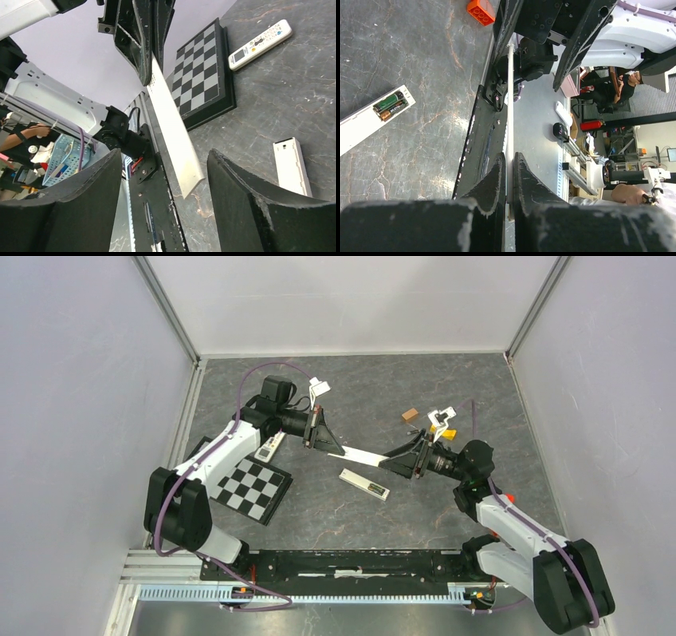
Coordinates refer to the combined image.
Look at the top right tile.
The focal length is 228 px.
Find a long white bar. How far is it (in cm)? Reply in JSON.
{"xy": [350, 132], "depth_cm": 24.8}
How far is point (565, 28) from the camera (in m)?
0.26
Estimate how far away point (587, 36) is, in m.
0.20
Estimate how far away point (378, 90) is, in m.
0.30
